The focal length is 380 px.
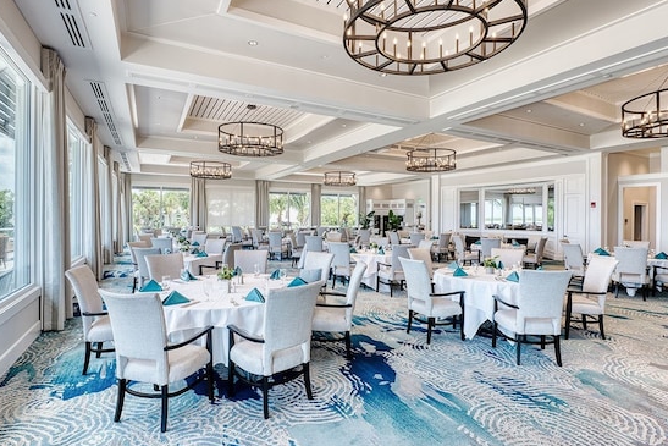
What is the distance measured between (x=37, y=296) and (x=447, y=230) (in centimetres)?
1351

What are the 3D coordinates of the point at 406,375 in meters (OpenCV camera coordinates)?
(0.67, 1.41, 3.56)

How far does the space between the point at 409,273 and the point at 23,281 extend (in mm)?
4564

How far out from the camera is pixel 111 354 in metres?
4.09

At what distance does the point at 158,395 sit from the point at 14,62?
3722 millimetres

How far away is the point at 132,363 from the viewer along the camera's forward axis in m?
2.75

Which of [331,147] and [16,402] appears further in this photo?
[331,147]

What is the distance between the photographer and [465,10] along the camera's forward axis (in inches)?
99.1

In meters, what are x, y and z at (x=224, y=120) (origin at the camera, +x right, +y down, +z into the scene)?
(-2.76, -2.59, 9.41)

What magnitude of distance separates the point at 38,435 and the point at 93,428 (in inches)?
13.0

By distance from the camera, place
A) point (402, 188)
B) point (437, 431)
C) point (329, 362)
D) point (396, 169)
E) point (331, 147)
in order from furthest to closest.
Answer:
point (402, 188)
point (396, 169)
point (331, 147)
point (329, 362)
point (437, 431)

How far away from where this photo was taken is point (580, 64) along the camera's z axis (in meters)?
4.52

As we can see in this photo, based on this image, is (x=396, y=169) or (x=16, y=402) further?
(x=396, y=169)

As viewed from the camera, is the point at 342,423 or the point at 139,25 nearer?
the point at 342,423

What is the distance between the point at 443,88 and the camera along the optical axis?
6.48 metres

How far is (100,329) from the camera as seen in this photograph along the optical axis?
342 cm

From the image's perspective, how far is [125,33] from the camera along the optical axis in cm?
441

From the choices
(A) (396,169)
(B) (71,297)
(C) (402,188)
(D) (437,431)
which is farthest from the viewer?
(C) (402,188)

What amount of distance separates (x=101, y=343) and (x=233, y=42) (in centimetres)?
382

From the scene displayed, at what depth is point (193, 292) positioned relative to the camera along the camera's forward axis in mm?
3647

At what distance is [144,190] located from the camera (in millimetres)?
16591

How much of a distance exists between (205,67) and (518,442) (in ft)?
16.9

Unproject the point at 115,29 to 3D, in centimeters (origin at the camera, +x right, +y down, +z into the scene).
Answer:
(-222, -196, 378)
